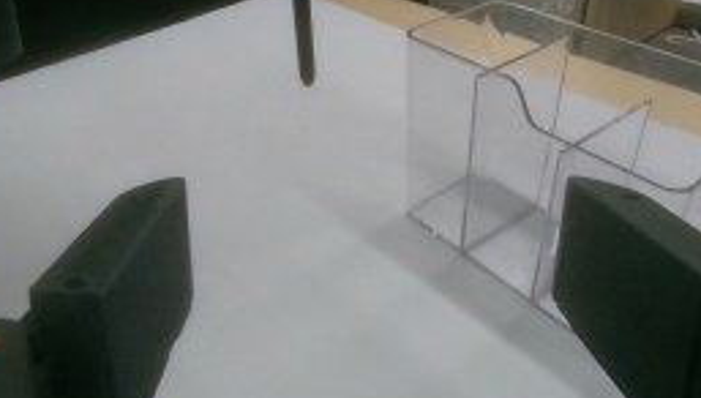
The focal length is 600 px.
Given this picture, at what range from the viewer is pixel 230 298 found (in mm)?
270

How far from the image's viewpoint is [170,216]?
0.291 feet

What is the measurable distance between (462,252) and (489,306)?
0.106 feet

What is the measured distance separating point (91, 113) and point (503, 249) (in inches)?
11.66

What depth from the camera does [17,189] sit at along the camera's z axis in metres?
0.337

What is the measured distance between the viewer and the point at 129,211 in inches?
3.37

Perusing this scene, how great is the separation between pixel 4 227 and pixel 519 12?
28.6cm

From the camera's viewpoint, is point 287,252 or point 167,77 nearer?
point 287,252

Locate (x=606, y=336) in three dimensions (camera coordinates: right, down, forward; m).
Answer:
(0.038, 0.021, 0.092)

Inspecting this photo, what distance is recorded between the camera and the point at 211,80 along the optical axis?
1.432 feet

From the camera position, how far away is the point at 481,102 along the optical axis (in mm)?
235

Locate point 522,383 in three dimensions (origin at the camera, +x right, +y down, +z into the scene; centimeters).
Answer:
(6.6, 7.1, 23.4)

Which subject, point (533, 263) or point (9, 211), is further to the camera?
point (9, 211)

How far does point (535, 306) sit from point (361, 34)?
30.3 centimetres

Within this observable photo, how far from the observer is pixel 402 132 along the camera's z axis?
1.228 ft

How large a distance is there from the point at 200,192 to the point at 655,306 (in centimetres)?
28.2

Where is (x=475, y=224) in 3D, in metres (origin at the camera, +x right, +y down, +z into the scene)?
(0.056, 0.011, 0.271)

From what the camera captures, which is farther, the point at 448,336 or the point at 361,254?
the point at 361,254

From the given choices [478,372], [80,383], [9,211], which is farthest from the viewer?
[9,211]

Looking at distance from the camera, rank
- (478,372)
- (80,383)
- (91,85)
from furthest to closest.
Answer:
(91,85), (478,372), (80,383)

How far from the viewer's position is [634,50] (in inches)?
9.43

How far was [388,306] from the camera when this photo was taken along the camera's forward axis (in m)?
0.265

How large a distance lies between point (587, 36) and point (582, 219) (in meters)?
0.181
